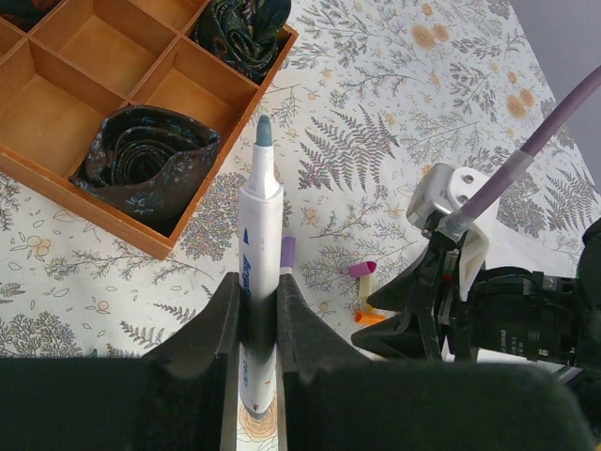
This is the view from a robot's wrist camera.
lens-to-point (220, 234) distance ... 0.364 m
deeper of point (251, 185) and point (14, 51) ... point (14, 51)
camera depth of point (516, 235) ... 0.510 m
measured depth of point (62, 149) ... 0.318 m
